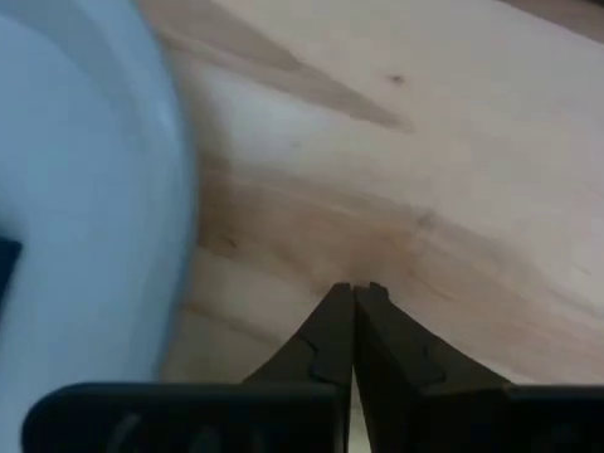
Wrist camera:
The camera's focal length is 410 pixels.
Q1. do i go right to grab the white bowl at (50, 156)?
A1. No

